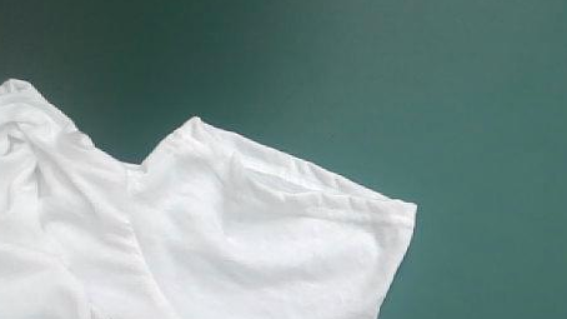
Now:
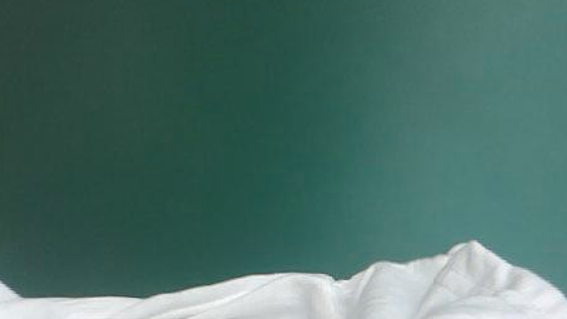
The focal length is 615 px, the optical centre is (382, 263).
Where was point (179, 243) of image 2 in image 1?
[160, 11]
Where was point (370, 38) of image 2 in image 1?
out of view
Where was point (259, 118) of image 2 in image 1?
out of view
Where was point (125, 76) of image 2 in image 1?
out of view
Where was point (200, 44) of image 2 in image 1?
out of view
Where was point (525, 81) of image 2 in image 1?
out of view
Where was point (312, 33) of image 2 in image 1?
out of view
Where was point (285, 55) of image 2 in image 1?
out of view
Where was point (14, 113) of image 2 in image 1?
out of view
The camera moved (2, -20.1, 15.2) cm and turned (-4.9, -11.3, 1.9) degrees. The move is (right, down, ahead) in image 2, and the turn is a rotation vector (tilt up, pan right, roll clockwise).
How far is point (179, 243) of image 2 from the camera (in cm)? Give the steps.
Same point in image 1: (160, 11)
Lens distortion: small
With the camera's turn undone = (160, 11) rotated by (4.9, 11.3, -1.9) degrees = (275, -32)
Shift in y = -32 − 243 = -275 px
Pixels from centre = -32 − 263 = -295 px
Depth = (focal length × move down − pixels from centre × move ahead) ÷ shift = (615 × (-20.1) − (-295) × 15.2) ÷ (-275) = (-12361.5 − (-4484)) ÷ (-275) = -7877.5 ÷ (-275) = 28.6 cm
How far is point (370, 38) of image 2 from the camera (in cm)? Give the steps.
Same point in image 1: out of view, so can't triangulate
Depth ≈ 30.9 cm
